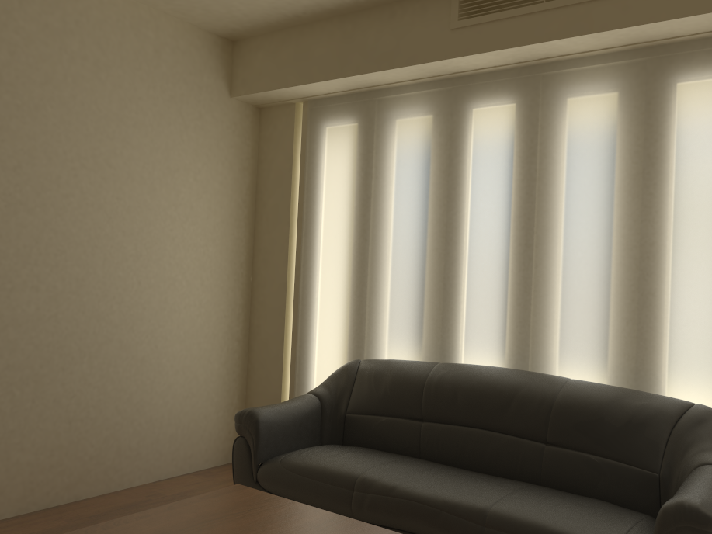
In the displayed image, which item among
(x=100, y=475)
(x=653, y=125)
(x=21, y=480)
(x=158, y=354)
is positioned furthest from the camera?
(x=158, y=354)

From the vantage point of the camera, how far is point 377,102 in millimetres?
4443

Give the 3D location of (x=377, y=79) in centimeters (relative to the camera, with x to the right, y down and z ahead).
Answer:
(13, -116, 426)

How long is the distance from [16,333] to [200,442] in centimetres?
155

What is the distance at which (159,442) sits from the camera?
4.43 metres

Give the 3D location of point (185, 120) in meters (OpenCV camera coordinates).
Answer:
(-1.13, -0.97, 4.54)

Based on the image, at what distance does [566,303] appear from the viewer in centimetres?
366

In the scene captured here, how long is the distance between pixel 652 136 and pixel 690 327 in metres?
0.96

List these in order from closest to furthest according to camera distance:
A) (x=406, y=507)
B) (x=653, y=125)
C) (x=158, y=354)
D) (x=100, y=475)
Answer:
1. (x=406, y=507)
2. (x=653, y=125)
3. (x=100, y=475)
4. (x=158, y=354)

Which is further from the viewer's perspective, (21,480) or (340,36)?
(340,36)

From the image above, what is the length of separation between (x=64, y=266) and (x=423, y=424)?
7.16 ft

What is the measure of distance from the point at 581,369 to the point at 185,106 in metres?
2.95

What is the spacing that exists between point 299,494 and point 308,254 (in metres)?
1.84

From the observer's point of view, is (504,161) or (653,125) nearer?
(653,125)

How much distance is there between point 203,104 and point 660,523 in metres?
3.67

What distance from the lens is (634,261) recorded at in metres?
3.47

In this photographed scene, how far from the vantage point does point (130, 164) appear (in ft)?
13.8

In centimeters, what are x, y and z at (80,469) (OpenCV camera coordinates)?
(-160, 118, 398)

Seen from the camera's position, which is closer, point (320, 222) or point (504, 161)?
point (504, 161)

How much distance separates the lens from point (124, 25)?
13.6 feet

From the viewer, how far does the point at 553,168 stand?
374 cm

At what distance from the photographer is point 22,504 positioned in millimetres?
3699

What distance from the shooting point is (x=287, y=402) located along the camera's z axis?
3860 millimetres
